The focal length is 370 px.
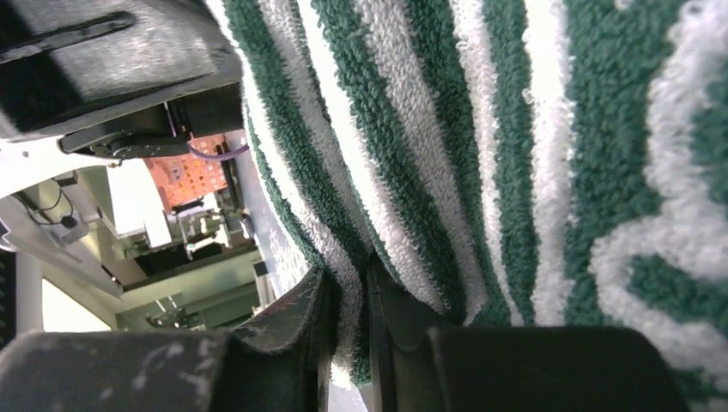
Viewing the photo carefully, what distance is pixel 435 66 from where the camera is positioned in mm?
90

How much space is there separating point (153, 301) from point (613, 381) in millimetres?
5457

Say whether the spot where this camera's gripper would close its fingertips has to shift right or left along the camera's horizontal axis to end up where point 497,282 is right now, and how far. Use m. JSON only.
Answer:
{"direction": "right", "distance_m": 0.042}

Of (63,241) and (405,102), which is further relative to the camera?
(63,241)

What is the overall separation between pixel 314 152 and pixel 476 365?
0.278 feet

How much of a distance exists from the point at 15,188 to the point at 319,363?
415mm

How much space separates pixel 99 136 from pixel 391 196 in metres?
0.287

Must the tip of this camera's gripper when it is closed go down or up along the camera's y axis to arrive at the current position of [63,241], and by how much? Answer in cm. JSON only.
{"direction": "down", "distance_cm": 4.7}

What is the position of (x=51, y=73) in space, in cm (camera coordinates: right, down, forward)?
(-10.1, -4.4, 11.9)

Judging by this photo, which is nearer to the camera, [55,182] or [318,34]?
[318,34]

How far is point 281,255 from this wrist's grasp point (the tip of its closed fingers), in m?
0.377

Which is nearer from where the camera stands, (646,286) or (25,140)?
(646,286)

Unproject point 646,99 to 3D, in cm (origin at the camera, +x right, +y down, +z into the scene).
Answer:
(4.3, -1.7, 5.6)

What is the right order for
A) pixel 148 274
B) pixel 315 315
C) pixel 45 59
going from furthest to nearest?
pixel 148 274, pixel 45 59, pixel 315 315

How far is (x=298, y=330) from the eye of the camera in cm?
7.3

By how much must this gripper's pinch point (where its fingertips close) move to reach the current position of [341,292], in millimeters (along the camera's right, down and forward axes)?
(-4, 7, -28)

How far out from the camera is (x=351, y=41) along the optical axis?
0.280 feet

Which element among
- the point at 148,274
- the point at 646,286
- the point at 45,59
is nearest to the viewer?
the point at 646,286

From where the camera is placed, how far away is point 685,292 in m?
0.057

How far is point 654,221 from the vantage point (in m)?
0.059

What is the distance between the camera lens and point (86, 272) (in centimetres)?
81.2

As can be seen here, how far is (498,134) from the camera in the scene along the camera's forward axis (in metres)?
0.086

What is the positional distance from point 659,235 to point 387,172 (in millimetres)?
58

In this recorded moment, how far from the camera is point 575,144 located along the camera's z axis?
0.068m

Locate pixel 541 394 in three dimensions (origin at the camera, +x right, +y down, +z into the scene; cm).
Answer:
(1.5, 1.5, 3.0)

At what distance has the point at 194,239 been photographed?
11.759ft
